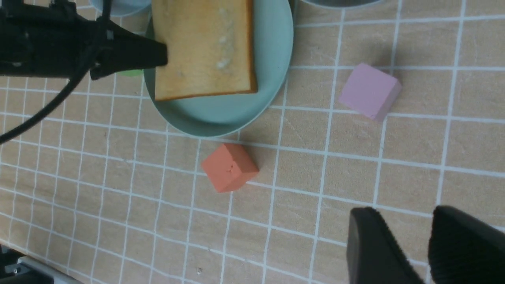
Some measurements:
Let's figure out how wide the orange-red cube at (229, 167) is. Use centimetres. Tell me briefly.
Roughly 4.8 cm.
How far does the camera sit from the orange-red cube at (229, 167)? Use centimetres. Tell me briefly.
Depth: 35.0 cm.
